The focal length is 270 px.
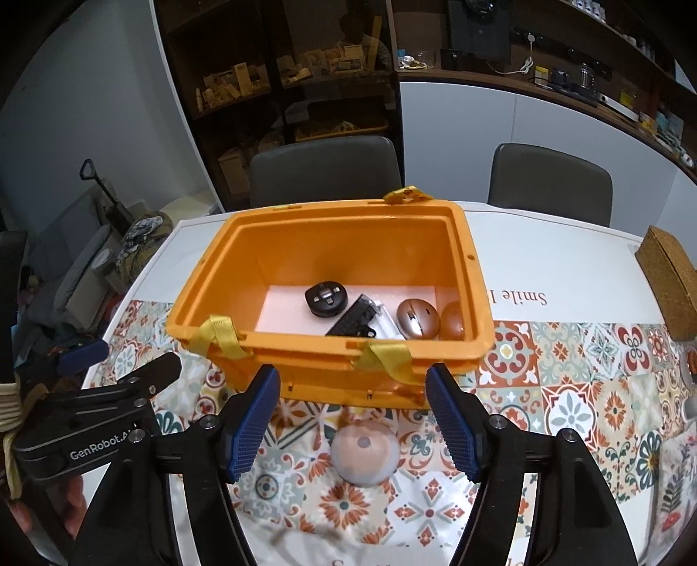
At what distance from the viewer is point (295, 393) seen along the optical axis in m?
0.30

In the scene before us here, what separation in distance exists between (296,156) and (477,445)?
2.176 feet

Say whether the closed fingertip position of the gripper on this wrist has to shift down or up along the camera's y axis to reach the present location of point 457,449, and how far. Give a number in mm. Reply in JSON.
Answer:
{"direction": "down", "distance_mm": 18}

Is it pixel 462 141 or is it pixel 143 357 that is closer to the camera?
pixel 143 357

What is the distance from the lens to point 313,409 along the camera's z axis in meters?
0.30

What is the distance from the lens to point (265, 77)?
0.74 metres

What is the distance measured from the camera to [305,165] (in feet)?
1.92

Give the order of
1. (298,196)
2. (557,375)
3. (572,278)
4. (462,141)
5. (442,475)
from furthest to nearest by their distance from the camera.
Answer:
(462,141), (298,196), (572,278), (557,375), (442,475)

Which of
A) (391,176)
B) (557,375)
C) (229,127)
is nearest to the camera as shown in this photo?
(557,375)

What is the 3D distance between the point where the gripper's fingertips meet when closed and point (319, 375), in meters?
0.14

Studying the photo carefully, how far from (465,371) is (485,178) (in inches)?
35.83

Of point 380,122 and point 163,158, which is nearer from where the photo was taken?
point 380,122

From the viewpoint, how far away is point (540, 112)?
0.57 metres

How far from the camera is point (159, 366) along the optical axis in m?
0.12

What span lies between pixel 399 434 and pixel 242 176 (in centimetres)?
124.0

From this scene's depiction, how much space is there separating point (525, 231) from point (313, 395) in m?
0.49

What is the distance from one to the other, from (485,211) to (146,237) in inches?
58.14

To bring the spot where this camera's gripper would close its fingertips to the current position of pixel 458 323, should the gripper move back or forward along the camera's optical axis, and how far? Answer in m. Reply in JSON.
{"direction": "forward", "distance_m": 0.099}

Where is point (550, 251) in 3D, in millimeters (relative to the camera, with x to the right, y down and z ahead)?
(379, -92, 408)

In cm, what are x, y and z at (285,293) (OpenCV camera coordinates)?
(-10.3, -1.1, 40.7)

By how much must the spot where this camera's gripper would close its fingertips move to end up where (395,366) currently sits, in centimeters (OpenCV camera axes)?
(2.7, 0.7, 4.1)

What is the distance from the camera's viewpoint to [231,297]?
31.6cm

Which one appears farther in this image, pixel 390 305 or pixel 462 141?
pixel 462 141

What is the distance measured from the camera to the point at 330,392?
29.6cm

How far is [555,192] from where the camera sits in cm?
45.4

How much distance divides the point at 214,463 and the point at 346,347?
5.22 inches

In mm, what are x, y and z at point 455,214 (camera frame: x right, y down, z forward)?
(111, -92, 265)
